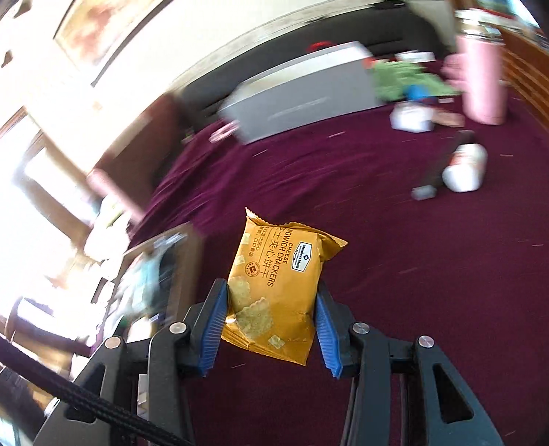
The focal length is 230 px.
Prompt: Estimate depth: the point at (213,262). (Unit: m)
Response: I'd estimate 0.304 m.

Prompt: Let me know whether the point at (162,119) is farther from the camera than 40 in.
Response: Yes

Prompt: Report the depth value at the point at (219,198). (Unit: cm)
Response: 38.6 cm, roughly.

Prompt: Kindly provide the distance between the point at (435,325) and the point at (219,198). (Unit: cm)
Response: Around 36.2 cm.

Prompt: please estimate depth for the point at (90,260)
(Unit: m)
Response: Looks like 2.307 m.

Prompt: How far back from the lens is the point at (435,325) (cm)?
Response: Depth: 14.0 cm.

